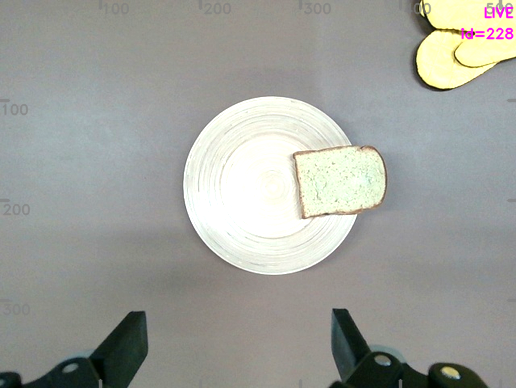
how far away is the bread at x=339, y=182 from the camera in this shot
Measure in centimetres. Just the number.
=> 50.8
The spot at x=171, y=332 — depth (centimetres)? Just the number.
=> 59.4
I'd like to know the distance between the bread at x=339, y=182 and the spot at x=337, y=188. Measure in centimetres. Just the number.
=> 1.1
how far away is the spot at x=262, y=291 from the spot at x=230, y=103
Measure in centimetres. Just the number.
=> 35.0
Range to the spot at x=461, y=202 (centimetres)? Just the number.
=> 54.5
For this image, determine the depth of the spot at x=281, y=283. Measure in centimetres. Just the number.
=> 57.9
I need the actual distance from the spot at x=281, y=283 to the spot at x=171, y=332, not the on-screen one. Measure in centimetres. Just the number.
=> 23.1
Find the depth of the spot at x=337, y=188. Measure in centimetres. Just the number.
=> 51.0
